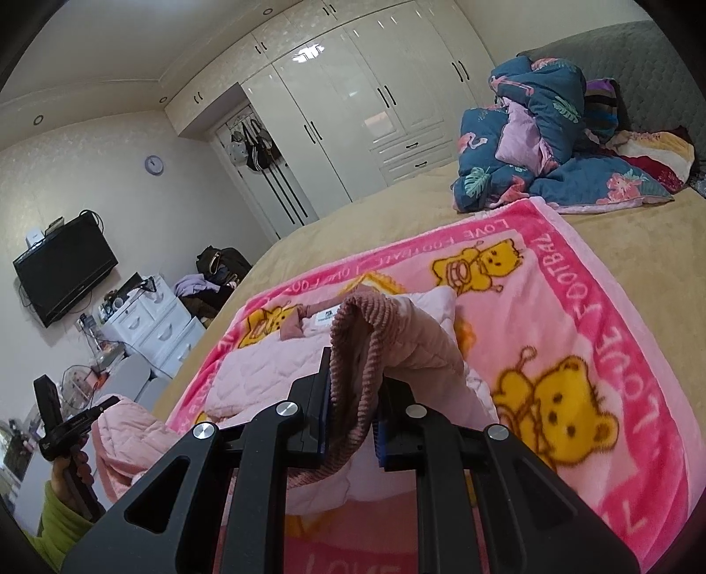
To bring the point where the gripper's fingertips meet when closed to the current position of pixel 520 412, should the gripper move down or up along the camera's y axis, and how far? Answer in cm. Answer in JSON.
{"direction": "down", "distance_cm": 11.2}

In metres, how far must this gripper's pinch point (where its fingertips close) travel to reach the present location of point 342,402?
0.04

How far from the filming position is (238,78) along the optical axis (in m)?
2.02

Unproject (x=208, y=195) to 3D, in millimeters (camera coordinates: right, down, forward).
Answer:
(-1689, -1124, 2771)

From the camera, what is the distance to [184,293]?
5.776 ft

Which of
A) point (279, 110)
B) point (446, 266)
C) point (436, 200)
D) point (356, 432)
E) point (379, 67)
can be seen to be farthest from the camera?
point (279, 110)

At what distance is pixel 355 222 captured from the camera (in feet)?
4.37

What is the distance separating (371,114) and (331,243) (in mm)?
1787

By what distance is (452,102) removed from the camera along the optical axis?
201.6 centimetres

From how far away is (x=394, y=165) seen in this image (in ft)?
8.08

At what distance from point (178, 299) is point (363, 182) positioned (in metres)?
2.01

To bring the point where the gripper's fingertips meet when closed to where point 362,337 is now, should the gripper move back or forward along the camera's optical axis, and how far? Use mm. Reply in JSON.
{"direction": "back", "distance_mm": 40}

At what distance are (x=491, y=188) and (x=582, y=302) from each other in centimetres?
54.3

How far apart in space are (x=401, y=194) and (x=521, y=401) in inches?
51.62

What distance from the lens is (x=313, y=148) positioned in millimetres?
2436

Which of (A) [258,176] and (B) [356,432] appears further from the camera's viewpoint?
(A) [258,176]

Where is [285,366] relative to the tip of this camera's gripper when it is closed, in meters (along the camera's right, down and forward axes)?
(-0.114, 0.097, 0.319)

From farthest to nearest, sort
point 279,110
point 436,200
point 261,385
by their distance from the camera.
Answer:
point 279,110
point 436,200
point 261,385

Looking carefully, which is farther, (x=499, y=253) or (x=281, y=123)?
(x=281, y=123)

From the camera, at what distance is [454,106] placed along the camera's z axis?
6.691ft

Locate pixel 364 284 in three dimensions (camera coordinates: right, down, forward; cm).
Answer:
(3.6, -1.4, 71.5)

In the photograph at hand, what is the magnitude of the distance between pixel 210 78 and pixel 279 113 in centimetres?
103.5

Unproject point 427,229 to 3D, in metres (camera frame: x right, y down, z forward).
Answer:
(0.255, -0.201, 0.860)

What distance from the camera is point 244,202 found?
11.173 ft

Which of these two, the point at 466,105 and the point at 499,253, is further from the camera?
the point at 466,105

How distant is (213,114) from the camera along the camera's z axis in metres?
2.47

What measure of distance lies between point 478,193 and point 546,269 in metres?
0.43
